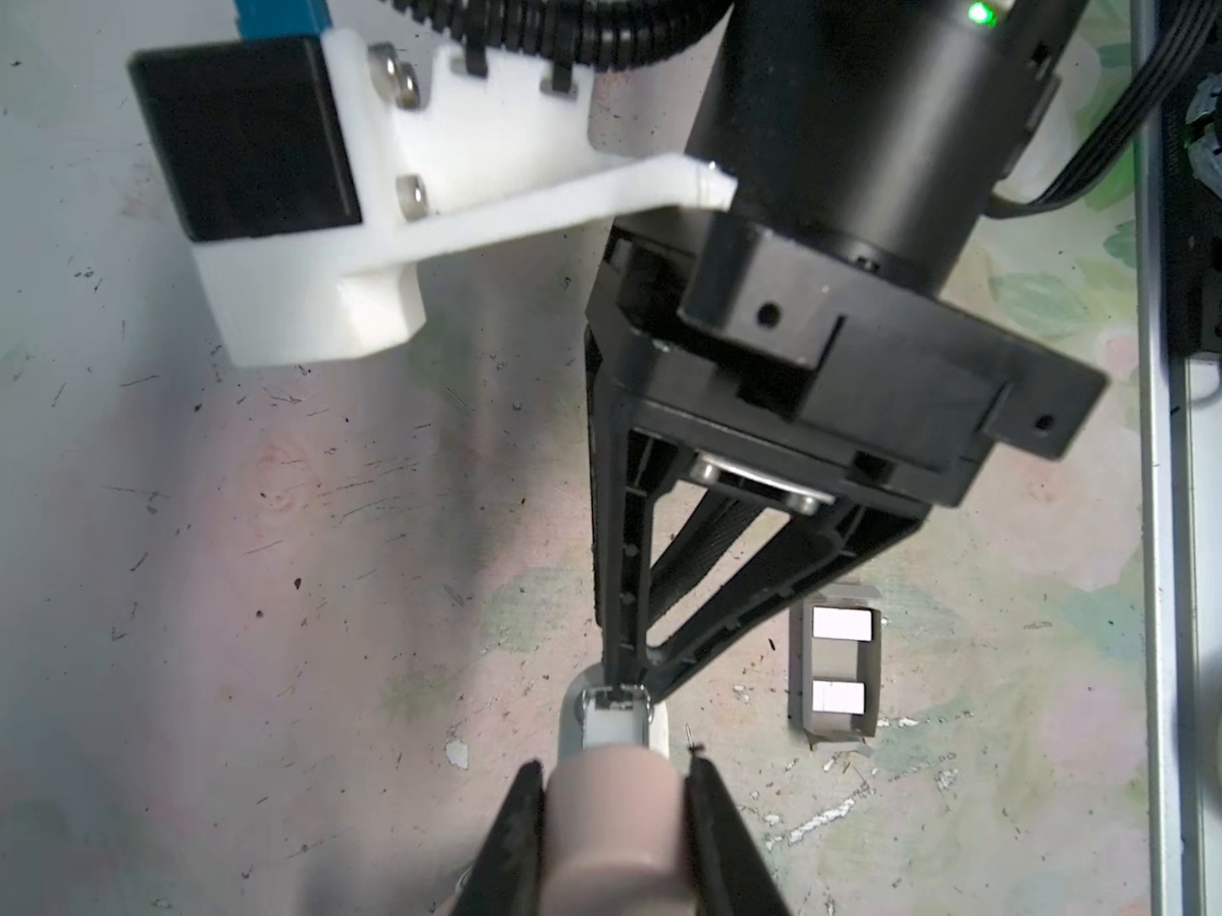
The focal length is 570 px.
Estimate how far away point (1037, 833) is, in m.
0.246
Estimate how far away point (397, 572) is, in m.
0.257
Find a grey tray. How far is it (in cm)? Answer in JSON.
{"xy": [800, 677], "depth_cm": 25.3}
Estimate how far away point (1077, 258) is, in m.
0.276
